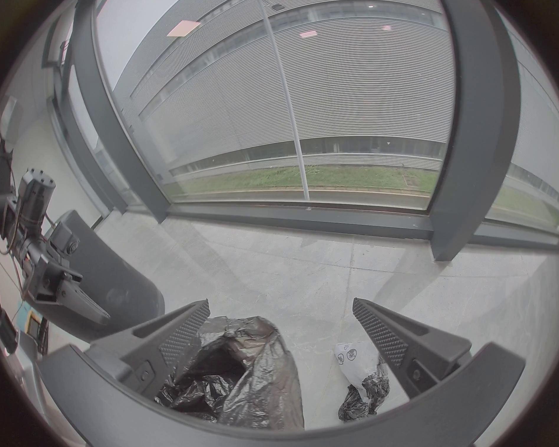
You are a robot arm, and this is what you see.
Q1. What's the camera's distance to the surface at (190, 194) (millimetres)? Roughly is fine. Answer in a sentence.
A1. The depth is 760mm.

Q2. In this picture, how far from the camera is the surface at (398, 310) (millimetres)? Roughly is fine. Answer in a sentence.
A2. I'd estimate 284mm.

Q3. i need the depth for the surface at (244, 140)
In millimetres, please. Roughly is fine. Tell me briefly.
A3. 472mm.

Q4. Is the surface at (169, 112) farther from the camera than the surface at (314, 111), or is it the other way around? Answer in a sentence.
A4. The surface at (169, 112) is the more distant one.

